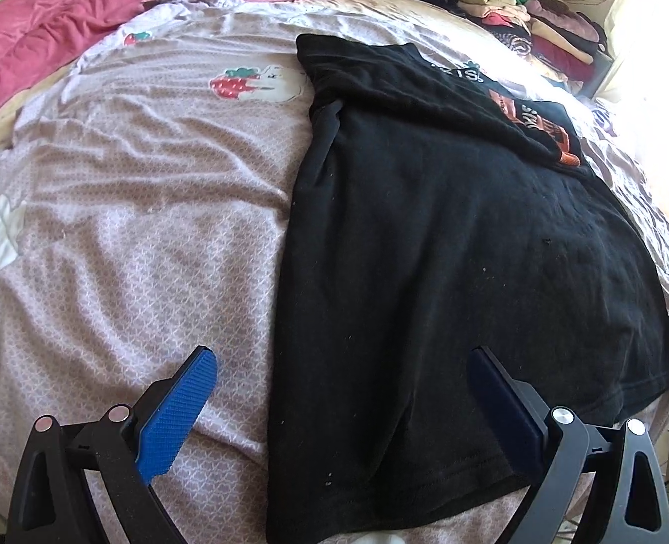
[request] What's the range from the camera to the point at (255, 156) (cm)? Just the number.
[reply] 17.6
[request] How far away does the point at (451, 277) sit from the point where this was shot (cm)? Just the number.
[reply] 15.5
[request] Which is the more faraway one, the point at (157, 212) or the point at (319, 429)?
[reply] point at (157, 212)
